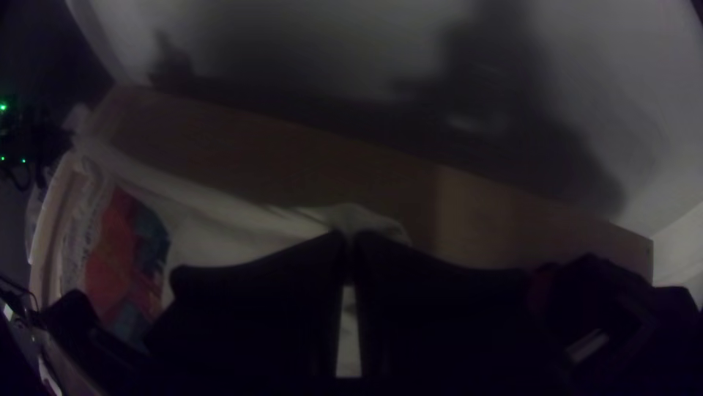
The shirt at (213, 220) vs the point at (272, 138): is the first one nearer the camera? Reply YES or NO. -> YES
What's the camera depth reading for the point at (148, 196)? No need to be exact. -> 244mm
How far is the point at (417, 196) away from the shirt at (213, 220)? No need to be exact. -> 191mm
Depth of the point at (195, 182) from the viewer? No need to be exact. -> 247mm
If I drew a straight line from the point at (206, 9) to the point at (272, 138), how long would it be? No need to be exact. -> 285mm
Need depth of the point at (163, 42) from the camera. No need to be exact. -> 424mm
